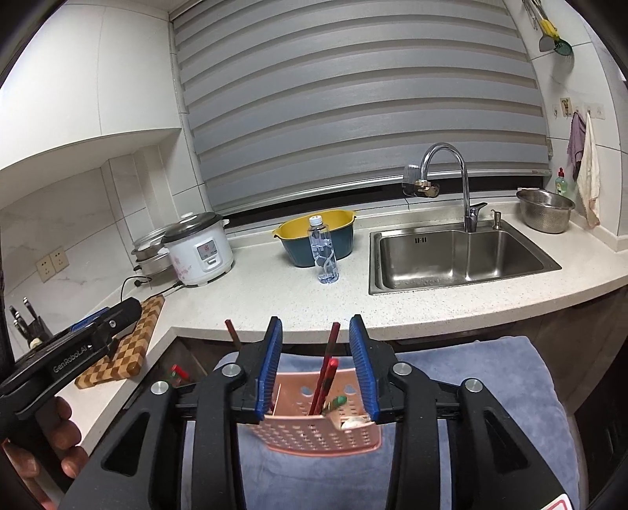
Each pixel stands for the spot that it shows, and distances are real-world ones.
how far away is point (476, 213) from point (458, 236)
Reply in plain English.
The Euclidean distance from point (458, 236) to point (476, 213) measures 117 mm.
which is nearer, point (218, 442) or point (431, 195)
Reply in plain English.
Of point (431, 195) and point (218, 442), the one nearer the lens is point (218, 442).
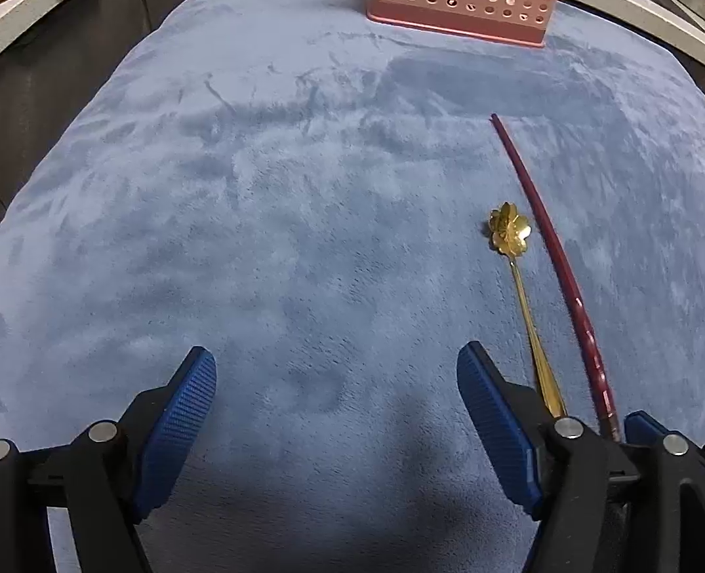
how far away is point (333, 72) from point (366, 400)
Reply in plain English.
The Euclidean distance from point (366, 400) to point (333, 72) measures 223 mm.
which is nearer, point (244, 541) or point (549, 115)
Reply in plain English.
Of point (549, 115) and point (244, 541), the one nearer the lens is point (244, 541).
